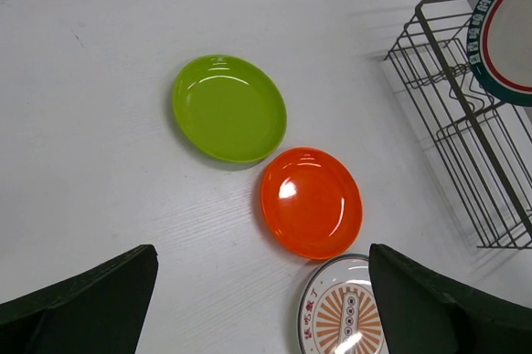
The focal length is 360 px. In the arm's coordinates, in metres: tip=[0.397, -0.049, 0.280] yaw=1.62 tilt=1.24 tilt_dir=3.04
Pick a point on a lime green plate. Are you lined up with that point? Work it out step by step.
Lime green plate: at (229, 108)
Spot straight below the gripper: (174, 301)
Gap right in the image ~ 0.050 m
Gap up in the image ~ 0.243 m
Image right, in the arm's axes = (cos(yaw), sin(yaw)) = (cos(1.62), sin(1.62)) = (-0.049, 0.999)
Image up, in the arm's axes = (-sin(yaw), cos(yaw)) = (-0.999, -0.049)
Move = gap right * image right + gap up * image up = 0.050 * (-0.049, 0.999) + 0.243 * (-0.999, -0.049) = (-0.245, 0.038) m
Goal = tip + move = (0.397, -0.049) + (-0.245, 0.038) = (0.152, -0.011) m
Length of the move = sqrt((-0.245)**2 + 0.038**2) = 0.248 m
Lined up (within 0.02 m)? 0.248 >= 0.02, so no
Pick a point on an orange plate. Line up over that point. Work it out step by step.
Orange plate: at (311, 198)
Spot straight below the gripper: (174, 301)
Gap right in the image ~ 0.165 m
Gap up in the image ~ 0.136 m
Image right, in the arm's axes = (cos(yaw), sin(yaw)) = (cos(1.62), sin(1.62)) = (-0.049, 0.999)
Image up, in the arm's axes = (-sin(yaw), cos(yaw)) = (-0.999, -0.049)
Move = gap right * image right + gap up * image up = 0.165 * (-0.049, 0.999) + 0.136 * (-0.999, -0.049) = (-0.144, 0.158) m
Goal = tip + move = (0.397, -0.049) + (-0.144, 0.158) = (0.253, 0.109) m
Length of the move = sqrt((-0.144)**2 + 0.158**2) = 0.214 m
Already lined up (within 0.02 m)? 0.214 >= 0.02, so no
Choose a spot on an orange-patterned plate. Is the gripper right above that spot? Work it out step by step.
Orange-patterned plate: at (343, 347)
Spot straight below the gripper: (174, 301)
Gap right in the image ~ 0.210 m
Gap up in the image ~ -0.051 m
Image right, in the arm's axes = (cos(yaw), sin(yaw)) = (cos(1.62), sin(1.62)) = (-0.049, 0.999)
Image up, in the arm's axes = (-sin(yaw), cos(yaw)) = (-0.999, -0.049)
Move = gap right * image right + gap up * image up = 0.210 * (-0.049, 0.999) + (-0.051) * (-0.999, -0.049) = (0.041, 0.212) m
Goal = tip + move = (0.397, -0.049) + (0.041, 0.212) = (0.438, 0.163) m
Length of the move = sqrt(0.041**2 + 0.212**2) = 0.216 m
Lined up (within 0.02 m)? 0.216 >= 0.02, so no
